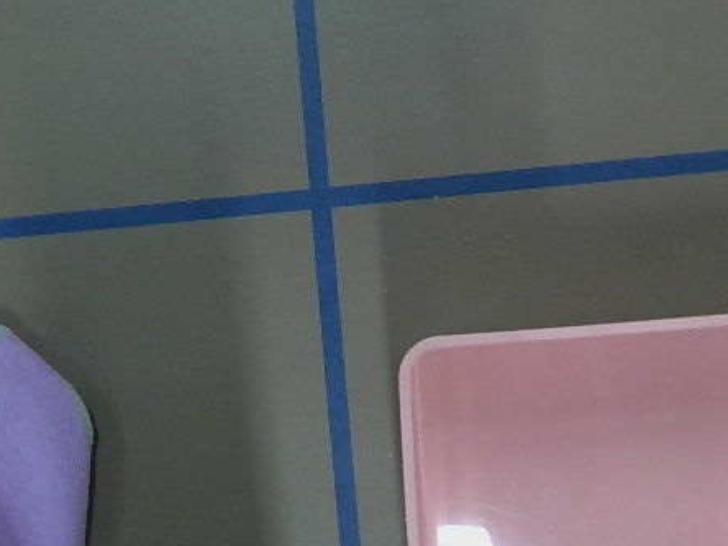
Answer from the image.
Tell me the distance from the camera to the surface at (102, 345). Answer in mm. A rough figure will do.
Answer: About 375 millimetres from the camera.
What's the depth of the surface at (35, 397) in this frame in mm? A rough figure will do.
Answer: Its depth is about 365 millimetres.
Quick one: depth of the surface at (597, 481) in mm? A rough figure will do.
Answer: I'd say 366 millimetres.
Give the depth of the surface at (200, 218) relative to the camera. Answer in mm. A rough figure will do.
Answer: Approximately 374 millimetres.
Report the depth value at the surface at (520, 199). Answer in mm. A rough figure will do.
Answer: The camera is 372 millimetres from the surface at (520, 199).
